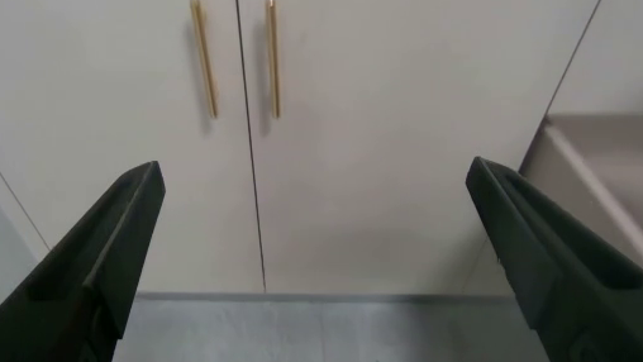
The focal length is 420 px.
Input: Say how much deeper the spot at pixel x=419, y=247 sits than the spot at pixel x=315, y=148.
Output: by 16.9 cm
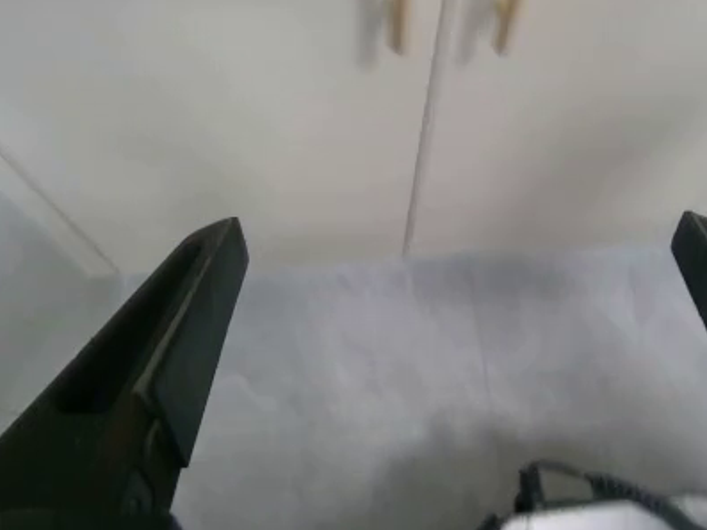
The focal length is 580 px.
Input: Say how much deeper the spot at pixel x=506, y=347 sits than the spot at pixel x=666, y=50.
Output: by 42.8 cm
